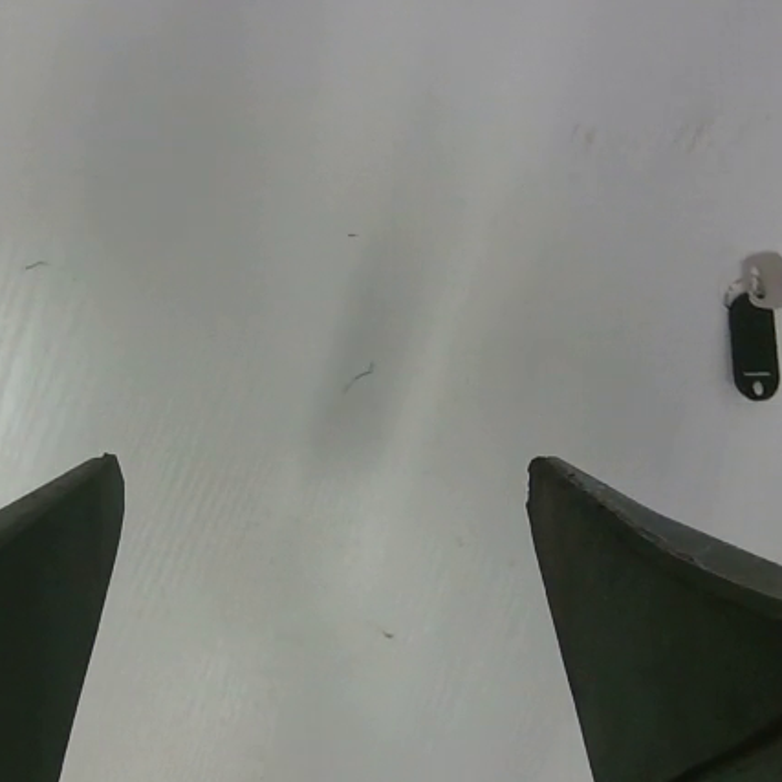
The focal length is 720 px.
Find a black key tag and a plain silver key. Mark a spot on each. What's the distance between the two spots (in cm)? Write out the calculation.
Black key tag: at (749, 325), depth ≈ 31.2 cm
Plain silver key: at (775, 279), depth ≈ 31.4 cm
Difference across the image ≈ 2.4 cm
Depth difference = 31.4 - 31.2 = 0.2 cm
Total distance = sqrt(difference across the image^2 + depth difference^2) = sqrt(2.4^2 + 0.2^2) = 2.4 cm
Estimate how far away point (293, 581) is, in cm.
29.9
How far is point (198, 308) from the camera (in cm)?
28.6
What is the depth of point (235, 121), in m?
0.283
